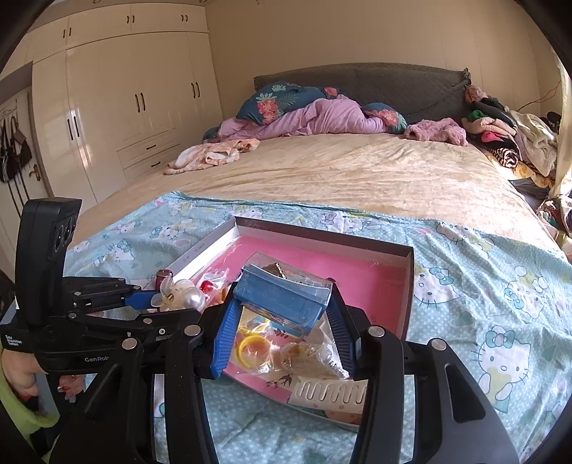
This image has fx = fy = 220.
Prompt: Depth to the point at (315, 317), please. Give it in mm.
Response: 95 mm.

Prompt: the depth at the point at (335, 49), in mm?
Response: 1527 mm.

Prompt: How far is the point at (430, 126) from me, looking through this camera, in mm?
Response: 1018 mm.

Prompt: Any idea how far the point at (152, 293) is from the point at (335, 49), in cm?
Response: 238.3 cm.

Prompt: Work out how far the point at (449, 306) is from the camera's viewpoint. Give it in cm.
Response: 20.0 cm.

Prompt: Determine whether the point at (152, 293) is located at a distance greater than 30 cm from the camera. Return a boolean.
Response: False

